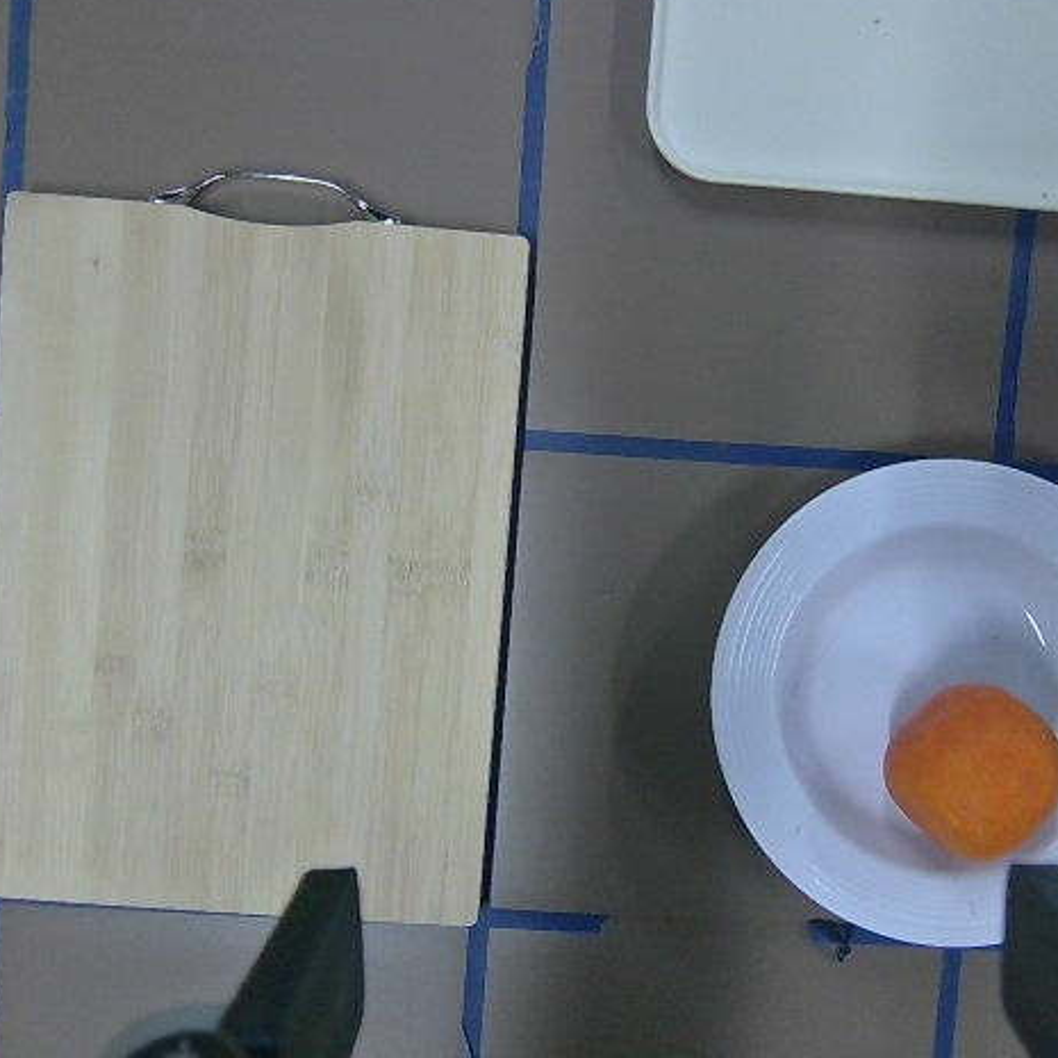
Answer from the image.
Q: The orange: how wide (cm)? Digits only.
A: 7.4
